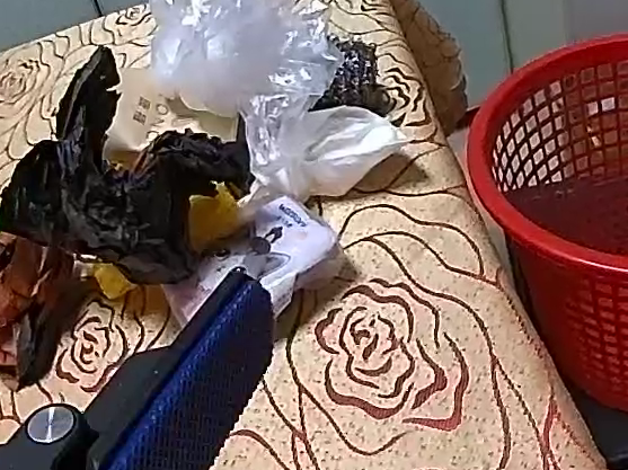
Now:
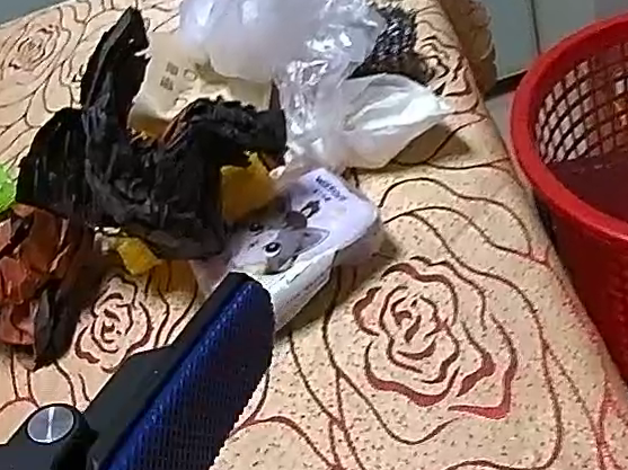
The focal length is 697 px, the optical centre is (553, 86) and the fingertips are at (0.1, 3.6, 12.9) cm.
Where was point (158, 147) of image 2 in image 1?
[128, 178]
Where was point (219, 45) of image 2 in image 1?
[186, 81]
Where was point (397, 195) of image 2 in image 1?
[357, 221]
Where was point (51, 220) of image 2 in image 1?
[31, 247]
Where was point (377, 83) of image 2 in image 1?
[337, 115]
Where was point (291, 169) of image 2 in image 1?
[256, 198]
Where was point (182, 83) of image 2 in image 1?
[154, 117]
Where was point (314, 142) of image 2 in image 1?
[277, 172]
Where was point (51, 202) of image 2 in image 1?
[31, 230]
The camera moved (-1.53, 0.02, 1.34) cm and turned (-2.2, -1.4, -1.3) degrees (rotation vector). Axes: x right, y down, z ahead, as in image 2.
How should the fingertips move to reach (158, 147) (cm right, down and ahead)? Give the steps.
In image 1: (128, 178)
Lens distortion: too large to triangulate
Depth ≈ 22.2 cm
Right of the camera ≈ -14.3 cm
Down from the camera ≈ 2.2 cm
Offset = (right, down, depth) − fingertips = (-14.3, 2.2, 22.2) − (0.1, 3.6, 12.9) = (-14.4, -1.4, 9.3) cm
Between the fingers? no
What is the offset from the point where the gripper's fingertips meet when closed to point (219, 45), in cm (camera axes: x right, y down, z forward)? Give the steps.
In image 1: (186, 81)
Lens distortion: too large to triangulate
Depth ≈ 29.7 cm
Right of the camera ≈ -15.5 cm
Down from the camera ≈ -1.9 cm
Offset = (right, down, depth) − fingertips = (-15.5, -1.9, 29.7) − (0.1, 3.6, 12.9) = (-15.6, -5.5, 16.8) cm
Between the fingers? no
